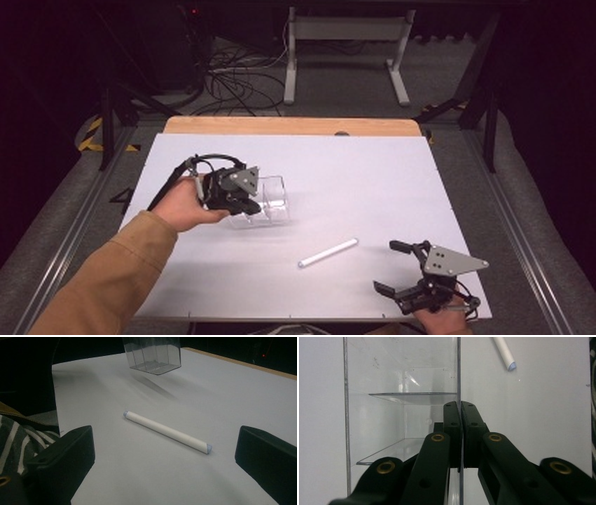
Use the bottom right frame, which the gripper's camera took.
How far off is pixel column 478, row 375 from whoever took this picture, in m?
Roughly 0.226 m
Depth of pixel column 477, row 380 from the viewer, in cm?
Roughly 22.5 cm
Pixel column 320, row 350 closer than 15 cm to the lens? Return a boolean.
False
